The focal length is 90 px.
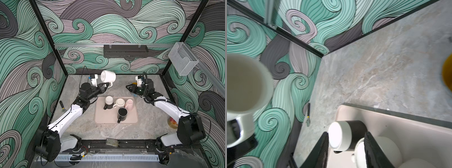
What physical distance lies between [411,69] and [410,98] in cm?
7.7

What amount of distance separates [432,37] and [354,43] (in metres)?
0.33

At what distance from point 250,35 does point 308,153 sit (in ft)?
2.36

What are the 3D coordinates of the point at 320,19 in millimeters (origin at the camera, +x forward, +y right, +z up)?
(507, -97, 321)

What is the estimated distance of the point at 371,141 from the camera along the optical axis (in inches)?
3.05

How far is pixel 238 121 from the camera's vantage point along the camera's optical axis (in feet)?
0.49

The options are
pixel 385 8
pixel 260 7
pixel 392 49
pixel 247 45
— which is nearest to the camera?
pixel 392 49

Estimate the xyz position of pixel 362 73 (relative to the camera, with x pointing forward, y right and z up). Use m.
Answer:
(0.395, 0.101, 0.040)

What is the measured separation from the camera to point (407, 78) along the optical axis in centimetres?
25.7

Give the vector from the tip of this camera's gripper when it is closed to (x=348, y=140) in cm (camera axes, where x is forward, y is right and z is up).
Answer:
(15.3, 2.0, -8.8)

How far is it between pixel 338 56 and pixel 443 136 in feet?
1.79

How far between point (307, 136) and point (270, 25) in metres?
0.69

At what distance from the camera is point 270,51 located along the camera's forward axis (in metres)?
0.65

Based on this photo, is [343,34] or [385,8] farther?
[343,34]

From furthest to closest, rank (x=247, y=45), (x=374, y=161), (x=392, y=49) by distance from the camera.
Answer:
(x=247, y=45)
(x=392, y=49)
(x=374, y=161)

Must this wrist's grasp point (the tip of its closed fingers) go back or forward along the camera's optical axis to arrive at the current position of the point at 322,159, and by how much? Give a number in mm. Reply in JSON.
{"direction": "back", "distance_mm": 21}

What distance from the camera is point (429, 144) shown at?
0.611ft

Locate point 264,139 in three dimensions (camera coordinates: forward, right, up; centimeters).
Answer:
(62.4, -45.7, -31.9)

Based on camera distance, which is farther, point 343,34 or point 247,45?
point 247,45

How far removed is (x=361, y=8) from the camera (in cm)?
38.8

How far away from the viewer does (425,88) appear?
0.22 m

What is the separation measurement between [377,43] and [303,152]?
2.229 feet

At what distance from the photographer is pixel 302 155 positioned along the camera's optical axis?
22.93 inches

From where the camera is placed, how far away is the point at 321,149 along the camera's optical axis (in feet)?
0.23

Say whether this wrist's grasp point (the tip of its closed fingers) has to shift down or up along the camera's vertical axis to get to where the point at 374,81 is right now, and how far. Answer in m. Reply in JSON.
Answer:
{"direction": "up", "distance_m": 0.056}

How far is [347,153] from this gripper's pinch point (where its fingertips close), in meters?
0.30

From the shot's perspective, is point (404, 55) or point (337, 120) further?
point (337, 120)
